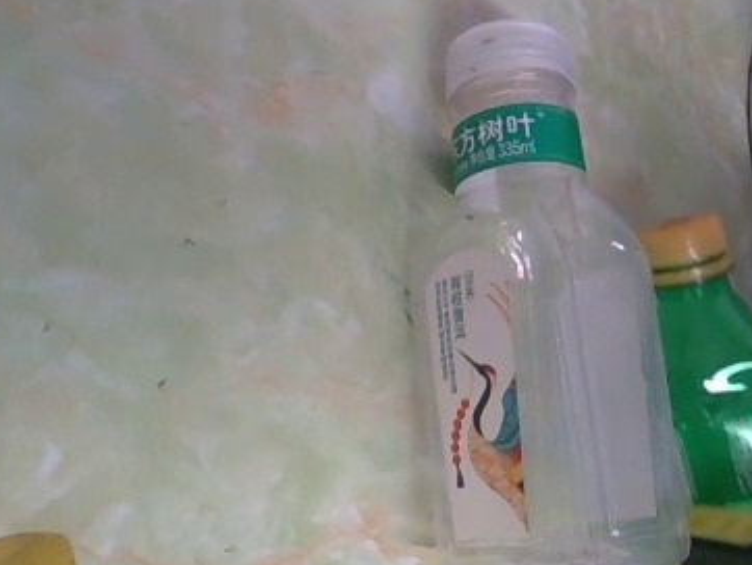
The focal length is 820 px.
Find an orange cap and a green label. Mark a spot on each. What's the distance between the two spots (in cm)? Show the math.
Orange cap: pixel (688, 250), depth ≈ 27.0 cm
Green label: pixel (526, 131), depth ≈ 23.8 cm
Difference across the image ≈ 6.5 cm
Depth difference = 27.0 − 23.8 = 3.2 cm
Distance = √(difference across the image² + depth difference²) = √(6.5² + 3.2²) = 7.2 cm
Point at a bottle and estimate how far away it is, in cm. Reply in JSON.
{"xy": [536, 318], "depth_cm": 21.4}
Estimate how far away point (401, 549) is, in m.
0.232
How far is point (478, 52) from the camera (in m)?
0.248
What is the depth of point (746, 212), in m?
0.415
